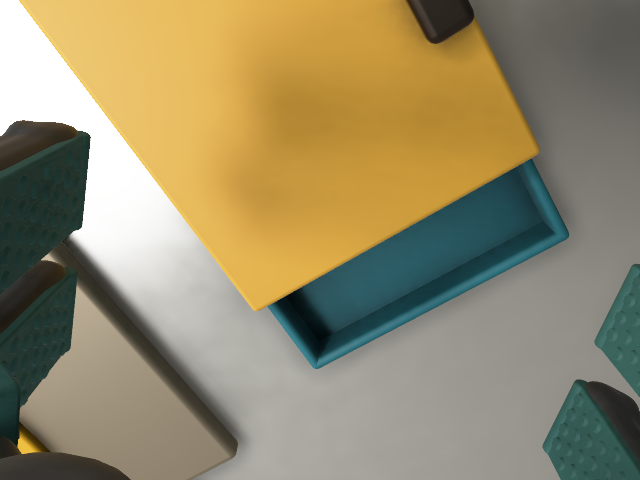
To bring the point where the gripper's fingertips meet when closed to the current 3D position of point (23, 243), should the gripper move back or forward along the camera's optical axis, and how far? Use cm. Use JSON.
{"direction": "back", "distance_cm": 3.2}

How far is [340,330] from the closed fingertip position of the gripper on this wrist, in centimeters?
9.5

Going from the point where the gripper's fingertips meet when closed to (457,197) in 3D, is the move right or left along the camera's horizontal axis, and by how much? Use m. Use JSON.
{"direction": "right", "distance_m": 0.038}

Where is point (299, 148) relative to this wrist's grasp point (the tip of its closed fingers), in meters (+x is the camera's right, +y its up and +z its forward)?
(-0.011, 0.042, 0.048)

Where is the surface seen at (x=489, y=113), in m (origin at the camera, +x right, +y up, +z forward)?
(0.049, 0.037, 0.172)

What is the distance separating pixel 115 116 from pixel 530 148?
0.123 metres

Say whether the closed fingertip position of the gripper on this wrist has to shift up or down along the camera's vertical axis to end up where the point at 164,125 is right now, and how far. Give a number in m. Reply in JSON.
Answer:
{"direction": "up", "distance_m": 0.048}

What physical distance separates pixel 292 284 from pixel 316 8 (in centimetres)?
8.5

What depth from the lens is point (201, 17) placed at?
0.534ft

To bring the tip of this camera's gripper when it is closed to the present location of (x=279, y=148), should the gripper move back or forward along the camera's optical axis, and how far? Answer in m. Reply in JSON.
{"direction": "forward", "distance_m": 0.048}

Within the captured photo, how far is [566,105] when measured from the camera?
19.4 centimetres

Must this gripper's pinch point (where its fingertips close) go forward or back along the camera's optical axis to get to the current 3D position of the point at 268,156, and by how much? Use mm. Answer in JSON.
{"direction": "forward", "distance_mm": 49}

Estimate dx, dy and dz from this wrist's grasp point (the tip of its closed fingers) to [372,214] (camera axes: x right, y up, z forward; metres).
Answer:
(0.012, 0.022, 0.056)

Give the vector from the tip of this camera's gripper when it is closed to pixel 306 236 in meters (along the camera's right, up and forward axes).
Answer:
(-0.009, 0.015, 0.059)

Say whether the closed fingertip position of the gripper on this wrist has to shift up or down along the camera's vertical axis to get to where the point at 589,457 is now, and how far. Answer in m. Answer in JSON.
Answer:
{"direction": "down", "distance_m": 0.031}

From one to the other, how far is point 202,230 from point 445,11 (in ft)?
0.314

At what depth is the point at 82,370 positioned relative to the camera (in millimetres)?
224

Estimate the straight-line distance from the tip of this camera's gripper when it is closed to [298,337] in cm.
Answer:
8.4

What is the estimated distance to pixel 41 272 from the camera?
0.118 m

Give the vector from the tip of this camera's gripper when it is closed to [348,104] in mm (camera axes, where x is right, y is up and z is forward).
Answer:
(4, 54, 43)
